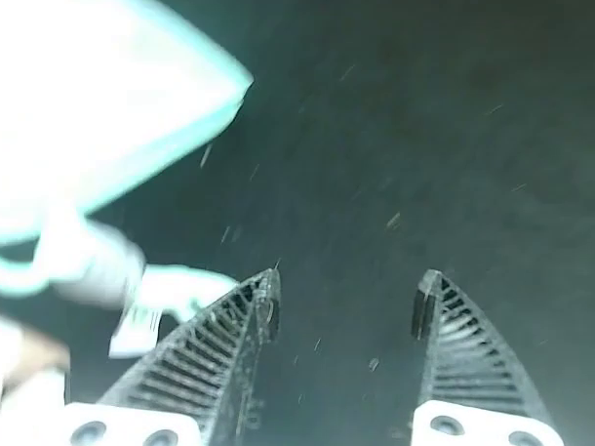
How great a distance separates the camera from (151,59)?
0.308m

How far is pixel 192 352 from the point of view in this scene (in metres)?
0.100

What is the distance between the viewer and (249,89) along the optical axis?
0.306 m

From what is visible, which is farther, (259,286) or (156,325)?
(156,325)

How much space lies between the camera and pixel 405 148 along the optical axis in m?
0.292

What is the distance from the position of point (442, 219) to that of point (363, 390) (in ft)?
0.392

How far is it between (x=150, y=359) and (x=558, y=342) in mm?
262

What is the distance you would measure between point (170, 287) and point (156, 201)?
0.058 meters

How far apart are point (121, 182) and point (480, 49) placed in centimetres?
26.1

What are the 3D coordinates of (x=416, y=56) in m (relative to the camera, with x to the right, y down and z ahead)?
(0.083, -0.115, 0.303)

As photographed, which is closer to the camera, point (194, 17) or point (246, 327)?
point (246, 327)

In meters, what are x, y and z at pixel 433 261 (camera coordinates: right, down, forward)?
(0.087, 0.024, 0.280)

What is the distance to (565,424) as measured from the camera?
0.262 m

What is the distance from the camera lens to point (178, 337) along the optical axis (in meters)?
0.104

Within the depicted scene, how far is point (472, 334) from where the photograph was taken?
0.102 metres

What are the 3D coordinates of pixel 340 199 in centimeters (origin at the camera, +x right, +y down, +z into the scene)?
(2.9, -1.6, 29.0)

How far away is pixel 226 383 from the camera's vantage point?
3.71 inches

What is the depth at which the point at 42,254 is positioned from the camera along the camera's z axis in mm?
297

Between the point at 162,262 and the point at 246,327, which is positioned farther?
the point at 162,262

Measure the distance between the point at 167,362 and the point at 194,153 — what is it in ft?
0.731

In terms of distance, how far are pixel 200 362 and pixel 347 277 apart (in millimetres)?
192
